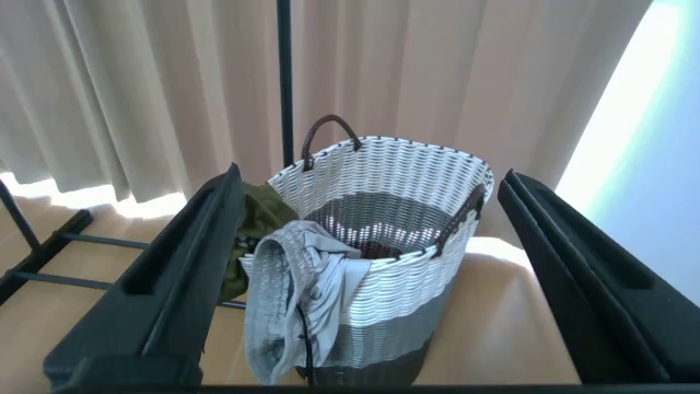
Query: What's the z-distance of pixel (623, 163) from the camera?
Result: 75.4 centimetres
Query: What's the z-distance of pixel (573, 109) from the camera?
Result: 84.3 centimetres
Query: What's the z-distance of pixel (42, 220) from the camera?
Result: 104.5 centimetres
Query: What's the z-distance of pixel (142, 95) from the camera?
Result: 92.9 centimetres
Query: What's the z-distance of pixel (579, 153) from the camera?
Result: 86.2 centimetres
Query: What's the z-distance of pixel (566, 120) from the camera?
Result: 87.3 centimetres
